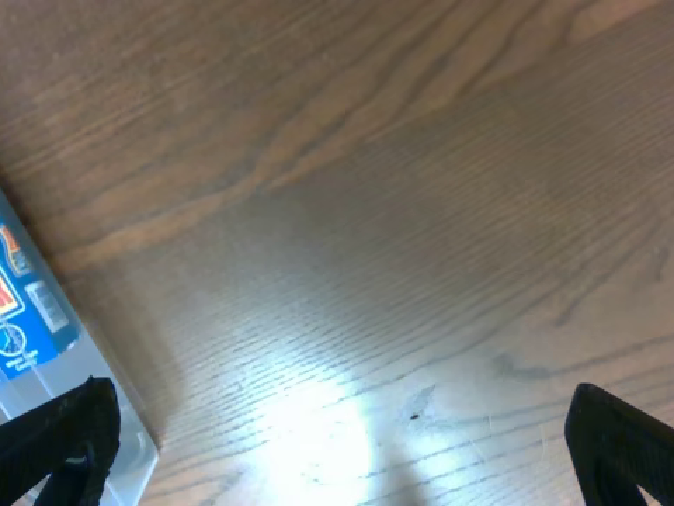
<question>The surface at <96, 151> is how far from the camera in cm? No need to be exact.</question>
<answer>30 centimeters.</answer>
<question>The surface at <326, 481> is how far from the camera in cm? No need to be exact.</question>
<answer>35 centimeters.</answer>
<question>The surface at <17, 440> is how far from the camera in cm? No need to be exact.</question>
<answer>7 centimeters.</answer>
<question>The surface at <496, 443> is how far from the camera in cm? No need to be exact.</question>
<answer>35 centimeters.</answer>
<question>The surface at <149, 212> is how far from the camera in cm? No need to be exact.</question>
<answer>31 centimeters.</answer>
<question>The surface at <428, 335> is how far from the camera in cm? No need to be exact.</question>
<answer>33 centimeters.</answer>
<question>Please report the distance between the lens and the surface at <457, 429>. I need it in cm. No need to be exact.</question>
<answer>35 centimeters.</answer>
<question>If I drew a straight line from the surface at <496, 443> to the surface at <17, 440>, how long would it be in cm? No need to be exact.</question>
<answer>35 centimeters.</answer>
